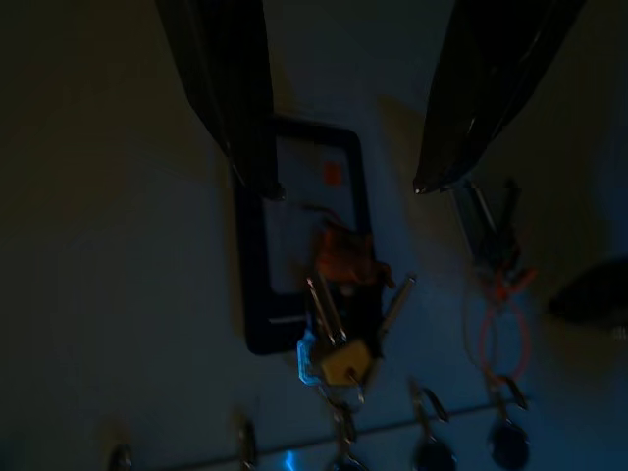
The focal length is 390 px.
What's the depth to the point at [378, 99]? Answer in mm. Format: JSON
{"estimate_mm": 198}
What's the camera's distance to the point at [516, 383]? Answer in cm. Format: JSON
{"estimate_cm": 20.2}
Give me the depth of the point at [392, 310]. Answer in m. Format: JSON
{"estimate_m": 0.158}
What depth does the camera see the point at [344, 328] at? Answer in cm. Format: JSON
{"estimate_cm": 14.4}
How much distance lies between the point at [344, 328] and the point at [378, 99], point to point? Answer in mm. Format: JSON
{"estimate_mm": 119}
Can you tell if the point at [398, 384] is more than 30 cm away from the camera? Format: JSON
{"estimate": false}
